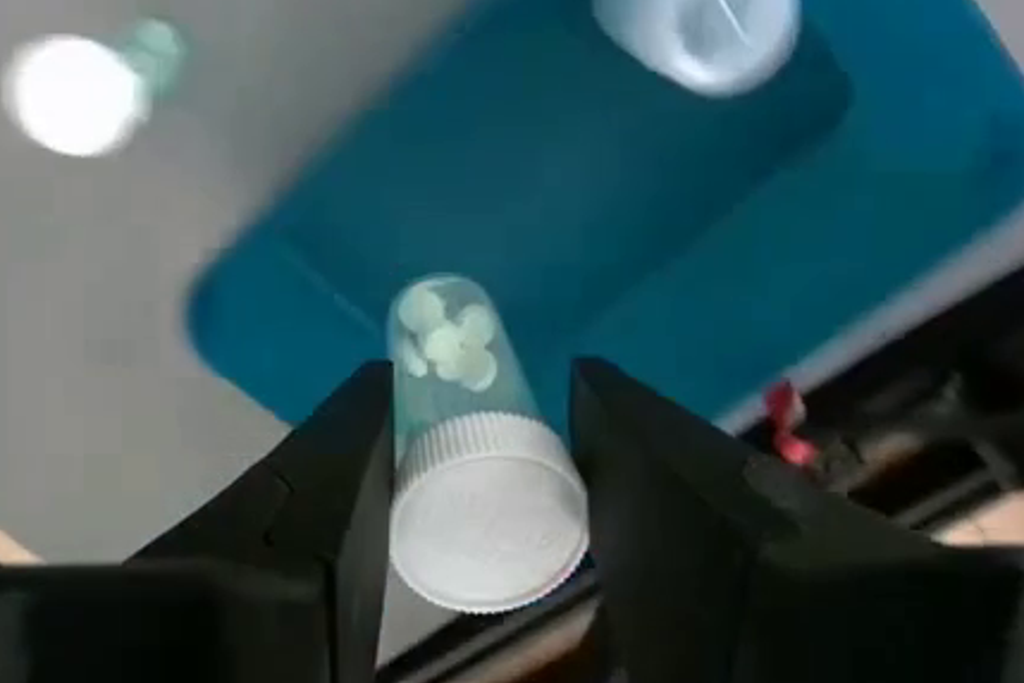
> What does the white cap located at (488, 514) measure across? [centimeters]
2.3 centimeters.
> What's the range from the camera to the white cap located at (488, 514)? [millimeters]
90 millimeters.
